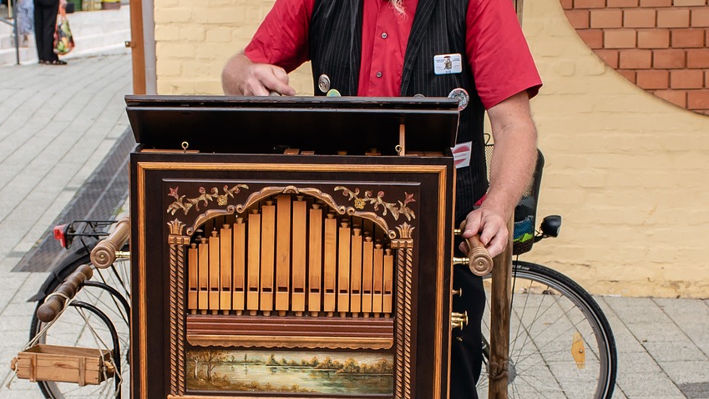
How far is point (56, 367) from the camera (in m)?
3.389
